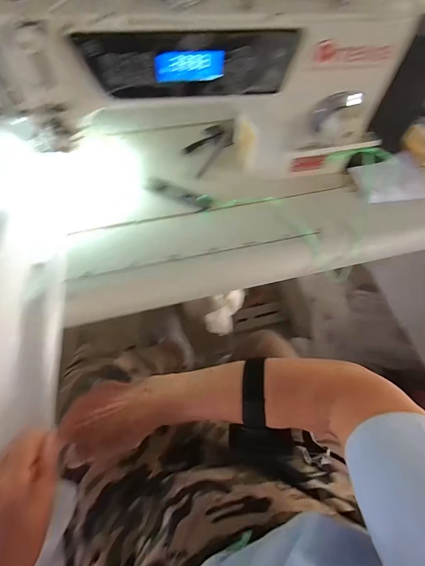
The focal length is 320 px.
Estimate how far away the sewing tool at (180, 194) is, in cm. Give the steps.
Edges: (147, 183), (212, 206)
Physical size across the line of sight ≈ 9.5 cm
Size in pixels = √((212 - 147)² + (206 - 183)²) = 69 px
Distance from the camera = focal length · physical size / size in pixels = 320 · 9.5 / 69 = 44.1 cm
